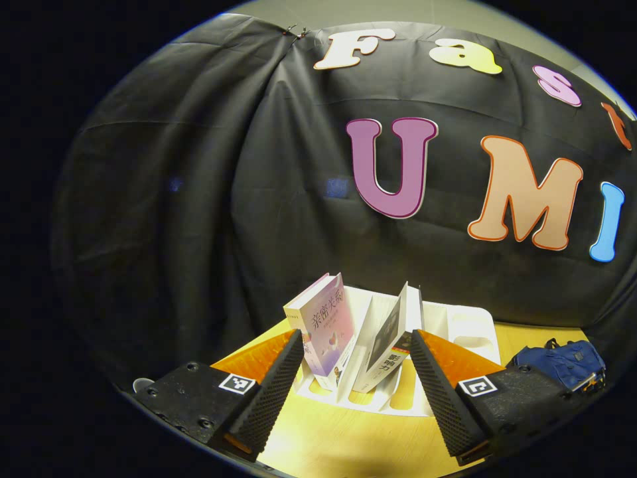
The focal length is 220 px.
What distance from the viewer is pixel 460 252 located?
1.595 ft

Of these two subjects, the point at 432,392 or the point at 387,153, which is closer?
the point at 432,392

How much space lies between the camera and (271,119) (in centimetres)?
60.9

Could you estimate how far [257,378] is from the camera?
7.6cm

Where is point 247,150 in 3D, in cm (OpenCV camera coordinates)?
(-25.6, -33.5, 63.7)

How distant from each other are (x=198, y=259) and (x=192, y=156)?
0.36 metres

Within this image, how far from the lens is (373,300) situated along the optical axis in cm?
41.1

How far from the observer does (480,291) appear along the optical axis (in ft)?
1.57

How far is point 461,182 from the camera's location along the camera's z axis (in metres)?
0.43

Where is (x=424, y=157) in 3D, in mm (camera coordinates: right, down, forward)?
(223, -206, 389)

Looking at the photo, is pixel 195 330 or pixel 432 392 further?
pixel 195 330

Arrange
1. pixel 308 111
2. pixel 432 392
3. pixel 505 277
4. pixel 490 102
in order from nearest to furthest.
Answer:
pixel 432 392 → pixel 490 102 → pixel 505 277 → pixel 308 111

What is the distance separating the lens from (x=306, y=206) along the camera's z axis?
676 mm

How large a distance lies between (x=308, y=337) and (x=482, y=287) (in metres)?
0.53

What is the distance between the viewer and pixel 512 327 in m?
0.41

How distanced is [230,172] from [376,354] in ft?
2.31

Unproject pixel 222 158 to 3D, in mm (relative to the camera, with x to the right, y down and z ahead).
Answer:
(-326, -292, 600)

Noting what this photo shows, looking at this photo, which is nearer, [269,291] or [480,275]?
[480,275]

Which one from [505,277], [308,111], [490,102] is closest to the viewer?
[490,102]

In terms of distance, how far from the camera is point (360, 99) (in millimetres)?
508

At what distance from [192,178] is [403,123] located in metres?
0.61

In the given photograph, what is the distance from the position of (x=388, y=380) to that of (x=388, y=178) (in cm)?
54.2

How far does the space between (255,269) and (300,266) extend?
0.16m
